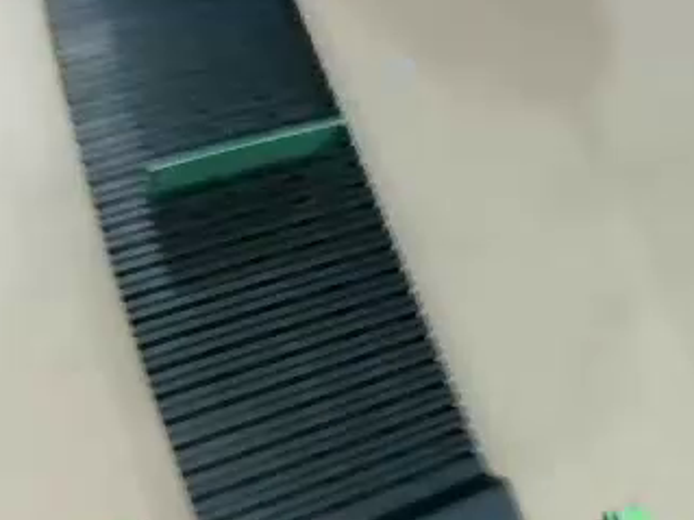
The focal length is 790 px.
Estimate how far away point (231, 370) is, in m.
0.451
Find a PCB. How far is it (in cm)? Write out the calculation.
Position in the image: (246, 157)
Edges: (146, 181), (345, 127)
Span in the image = √((345 − 146)² + (181 − 127)²) = 206 px
Real span ≈ 13.0 cm
Depth = focal length × real span / span in the image = 790 × 13.0 / 206 = 49.9 cm
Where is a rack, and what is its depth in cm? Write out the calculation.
Position in the image: (262, 249)
Edges: (123, 303), (374, 198)
Span in the image = √((374 − 123)² + (303 − 198)²) = 272 px
Real span ≈ 17.1 cm
Depth = focal length × real span / span in the image = 790 × 17.1 / 272 = 49.7 cm
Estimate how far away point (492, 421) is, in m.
0.506
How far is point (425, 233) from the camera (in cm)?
53.1
